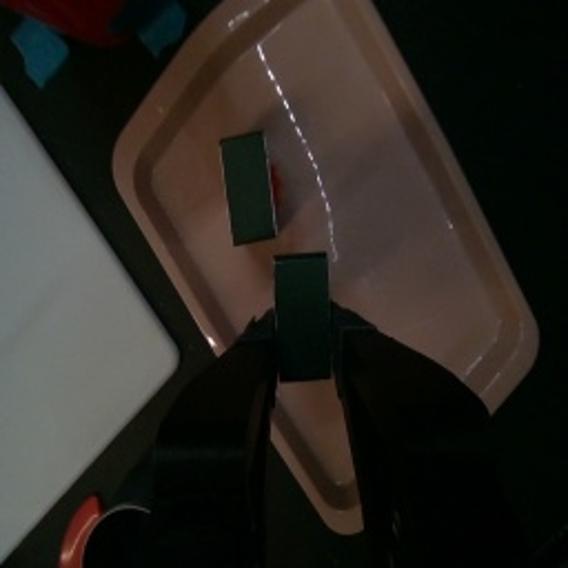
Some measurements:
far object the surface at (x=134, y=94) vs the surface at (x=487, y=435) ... The surface at (x=134, y=94).
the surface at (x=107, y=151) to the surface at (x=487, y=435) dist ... 19.8 cm.
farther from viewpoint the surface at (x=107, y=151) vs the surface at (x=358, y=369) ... The surface at (x=107, y=151).
